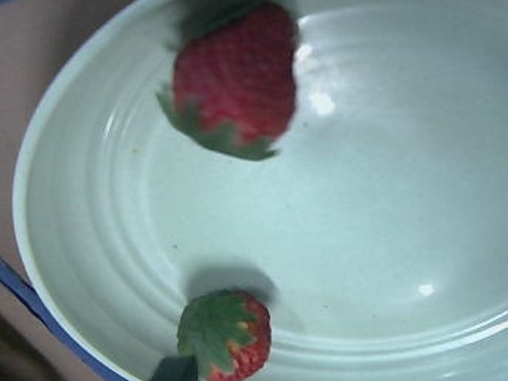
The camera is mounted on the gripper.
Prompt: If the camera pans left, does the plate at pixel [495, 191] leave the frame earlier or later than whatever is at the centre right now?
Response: Earlier.

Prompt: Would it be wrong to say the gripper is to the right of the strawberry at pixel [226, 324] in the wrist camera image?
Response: No.

